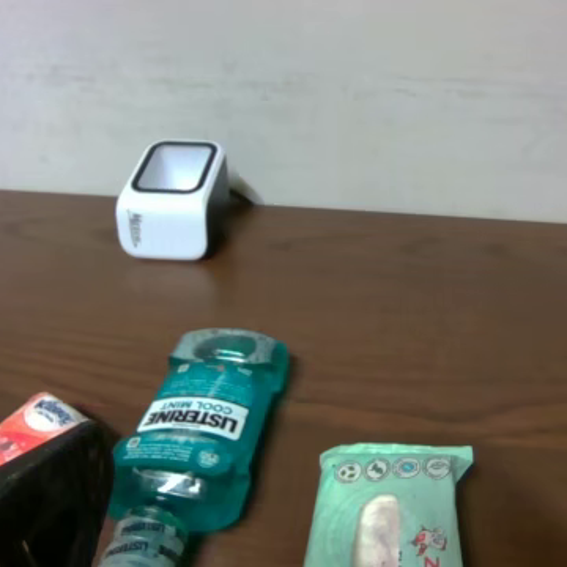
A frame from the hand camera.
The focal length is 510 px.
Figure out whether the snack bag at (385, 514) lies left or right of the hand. Right
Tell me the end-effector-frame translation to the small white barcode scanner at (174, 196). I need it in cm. 17.7 cm left, 5.4 cm down, 39.4 cm forward
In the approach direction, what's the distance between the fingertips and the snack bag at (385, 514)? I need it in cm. About 9.6 cm
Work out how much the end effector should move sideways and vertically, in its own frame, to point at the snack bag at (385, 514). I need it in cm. 1.1 cm right, 12.2 cm down
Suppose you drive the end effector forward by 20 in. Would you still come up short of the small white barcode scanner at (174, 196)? Nope
